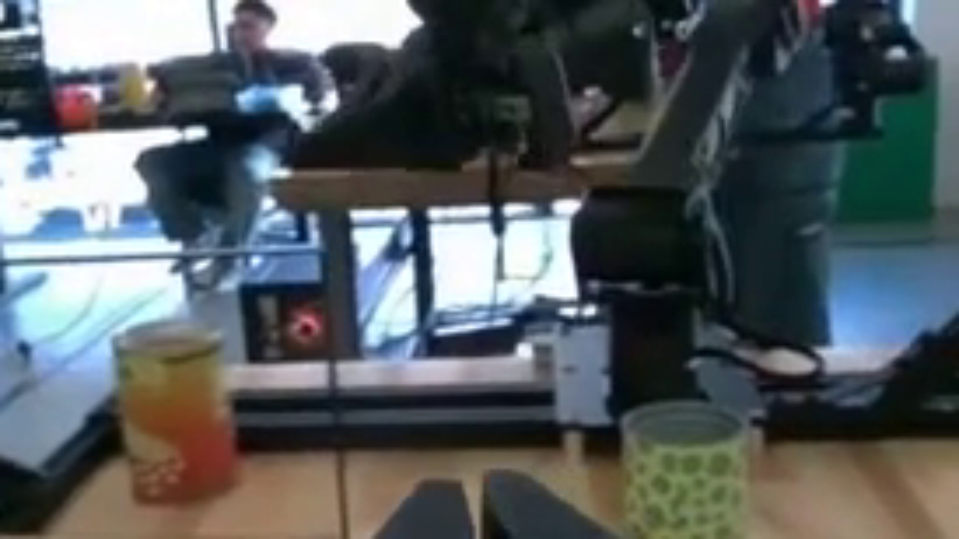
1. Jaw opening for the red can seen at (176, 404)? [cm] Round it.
6
